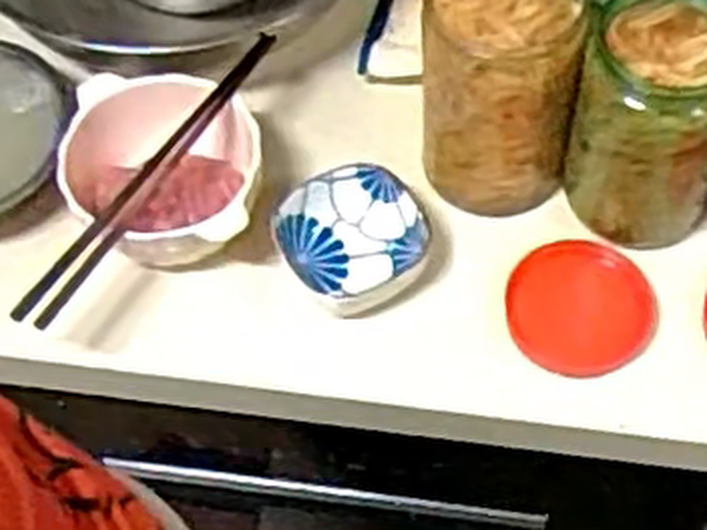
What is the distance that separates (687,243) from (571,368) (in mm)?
125

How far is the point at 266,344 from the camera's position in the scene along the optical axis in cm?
77.5

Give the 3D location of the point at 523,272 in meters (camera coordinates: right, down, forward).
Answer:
(0.111, 0.005, 0.787)

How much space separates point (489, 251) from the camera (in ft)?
2.643

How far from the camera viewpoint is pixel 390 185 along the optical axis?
2.622 ft

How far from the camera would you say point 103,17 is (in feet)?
3.119

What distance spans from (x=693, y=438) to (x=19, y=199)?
0.448 m

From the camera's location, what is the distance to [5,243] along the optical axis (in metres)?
0.805

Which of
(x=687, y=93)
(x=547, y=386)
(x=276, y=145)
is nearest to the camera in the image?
(x=687, y=93)

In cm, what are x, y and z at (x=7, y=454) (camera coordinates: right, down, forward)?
(-10.2, 5.6, 37.2)

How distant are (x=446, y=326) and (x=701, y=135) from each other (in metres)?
0.204

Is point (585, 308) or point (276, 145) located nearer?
point (585, 308)

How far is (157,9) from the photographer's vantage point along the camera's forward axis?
0.918 m

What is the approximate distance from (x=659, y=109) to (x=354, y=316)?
23.5cm

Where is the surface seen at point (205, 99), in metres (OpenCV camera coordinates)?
(-0.092, -0.104, 0.770)

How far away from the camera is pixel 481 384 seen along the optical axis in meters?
0.754

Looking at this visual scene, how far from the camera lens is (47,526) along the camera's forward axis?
1.242ft

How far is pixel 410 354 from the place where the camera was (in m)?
0.768

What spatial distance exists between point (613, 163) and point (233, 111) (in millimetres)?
246

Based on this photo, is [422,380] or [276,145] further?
[276,145]

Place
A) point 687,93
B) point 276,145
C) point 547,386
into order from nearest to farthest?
point 687,93, point 547,386, point 276,145

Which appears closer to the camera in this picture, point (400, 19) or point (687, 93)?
point (687, 93)

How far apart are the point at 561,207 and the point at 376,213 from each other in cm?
12.7
